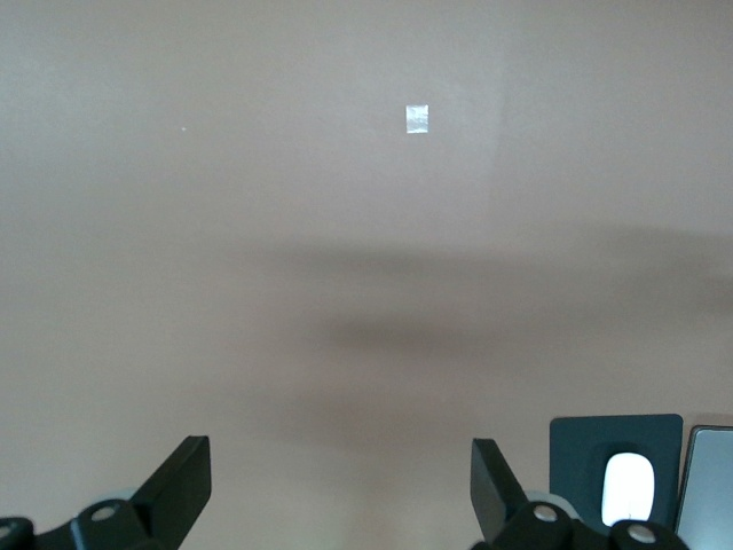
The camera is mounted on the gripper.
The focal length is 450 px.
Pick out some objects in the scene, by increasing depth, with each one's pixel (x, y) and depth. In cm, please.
- silver tape square: [416, 116]; 50.2 cm
- white computer mouse: [629, 484]; 56.9 cm
- black mouse pad: [581, 448]; 57.7 cm

